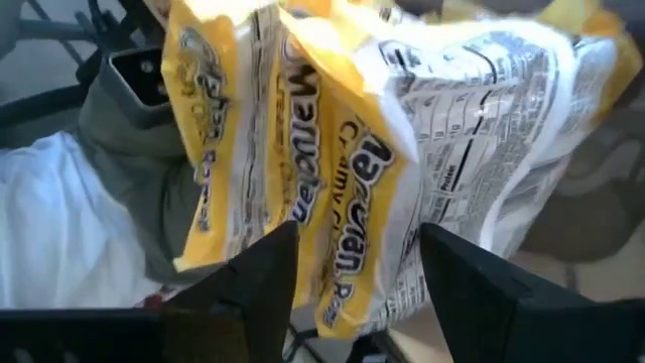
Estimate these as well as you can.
how far forward must the claw go to be level with the yellow Creamy Chicken noodle packet at (x=220, y=35)
Answer: Close to 0.6 inches.
Give me the in-plane correction for aiming the gripper at the yellow Creamy Chicken noodle packet at (x=220, y=35).
Answer: The offset is 1.8 inches to the left and 2.5 inches up.
